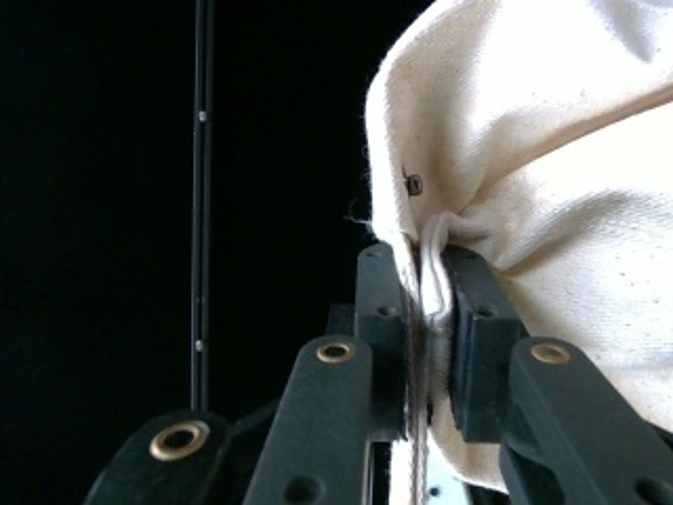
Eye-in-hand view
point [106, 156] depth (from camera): 1018 millimetres
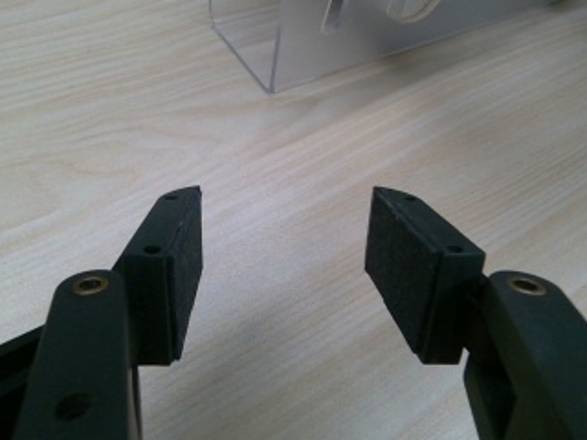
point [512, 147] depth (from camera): 203 millimetres
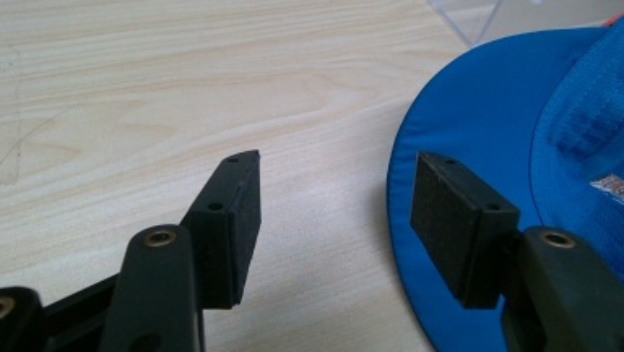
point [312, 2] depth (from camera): 229 millimetres
